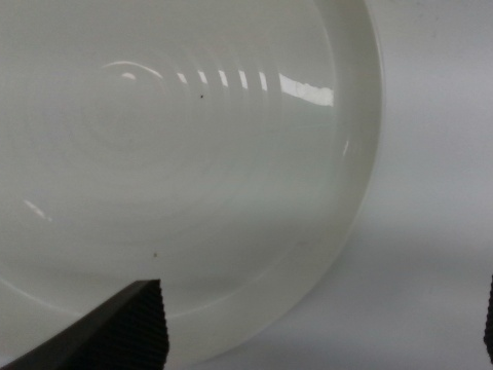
Along the approach axis, how far is the white bowl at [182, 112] ahead of the jaws?
1) 7.4 cm 2) 11.1 cm
1) 7.4 cm
Tell me the up/down offset of the white bowl relative to the end effector's line of sight in the wrist image.
1) down: 3.7 cm 2) up: 3.7 cm
2) up: 3.7 cm
The white bowl, left or right of the fingertips, and how much?
1) right: 5.6 cm 2) left: 5.6 cm
2) left: 5.6 cm
